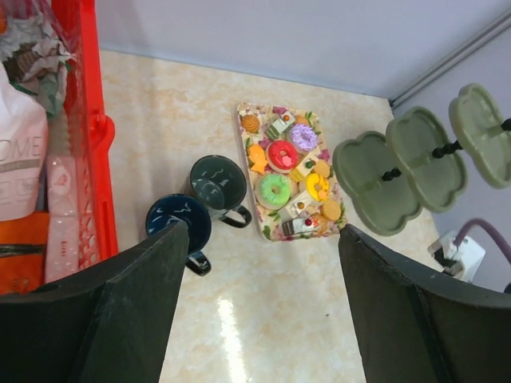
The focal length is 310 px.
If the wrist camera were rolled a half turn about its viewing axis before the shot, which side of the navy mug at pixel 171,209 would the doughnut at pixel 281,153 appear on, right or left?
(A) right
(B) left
B

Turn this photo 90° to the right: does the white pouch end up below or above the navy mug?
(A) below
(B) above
B

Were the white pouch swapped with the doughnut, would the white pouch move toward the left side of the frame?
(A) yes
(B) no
B

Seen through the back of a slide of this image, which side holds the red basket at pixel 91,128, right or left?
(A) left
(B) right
B

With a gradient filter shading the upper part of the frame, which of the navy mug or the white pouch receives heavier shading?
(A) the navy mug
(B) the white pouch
B

